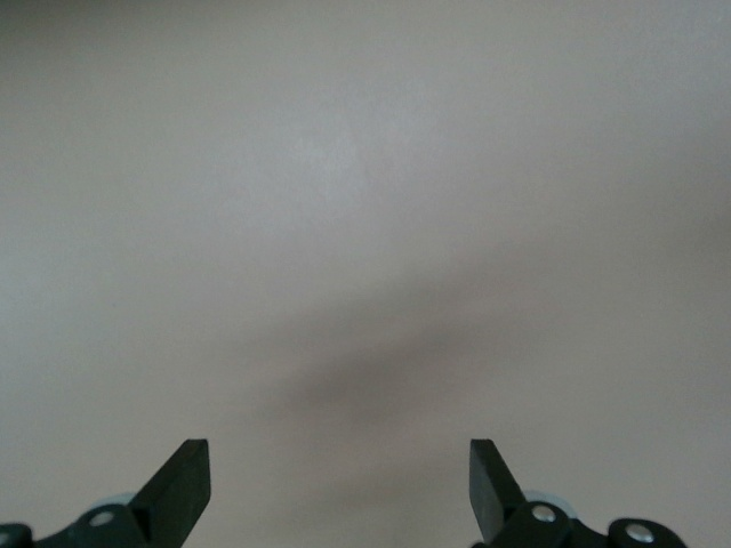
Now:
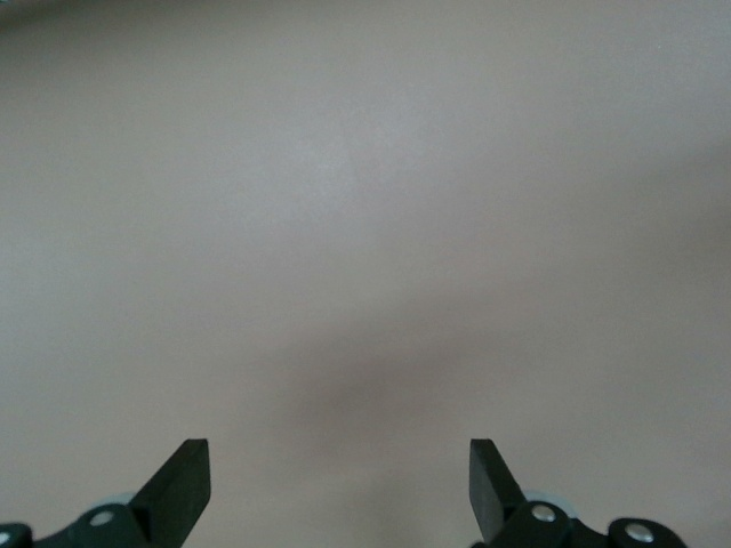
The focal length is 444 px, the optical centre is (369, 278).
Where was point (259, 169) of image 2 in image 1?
[254, 172]
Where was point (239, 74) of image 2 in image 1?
[228, 62]
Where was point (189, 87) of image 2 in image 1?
[169, 78]
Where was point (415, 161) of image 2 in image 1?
[434, 159]
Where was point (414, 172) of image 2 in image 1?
[433, 173]
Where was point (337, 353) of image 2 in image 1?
[348, 380]
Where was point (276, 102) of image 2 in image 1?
[272, 93]
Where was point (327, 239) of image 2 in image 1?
[334, 251]
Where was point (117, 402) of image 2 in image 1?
[99, 441]
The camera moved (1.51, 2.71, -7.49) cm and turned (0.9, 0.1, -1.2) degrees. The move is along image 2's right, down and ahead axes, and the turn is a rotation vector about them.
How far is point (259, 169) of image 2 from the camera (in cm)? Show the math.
Same point in image 1: (254, 172)
Lens distortion: small
With the camera's turn undone = (254, 172) rotated by (-0.9, -0.1, 1.2) degrees = (256, 177)
Parallax in y = 177 - 169 = 8 px, too small to triangulate
Estimated depth ~ 55.8 cm
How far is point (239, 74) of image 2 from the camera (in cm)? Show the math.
Same point in image 1: (228, 62)
Lens distortion: small
With the camera's turn undone = (228, 62) rotated by (-0.9, -0.1, 1.2) degrees = (233, 68)
Parallax in x = 233 - 239 = -6 px, too small to triangulate
Estimated depth ~ 54.3 cm
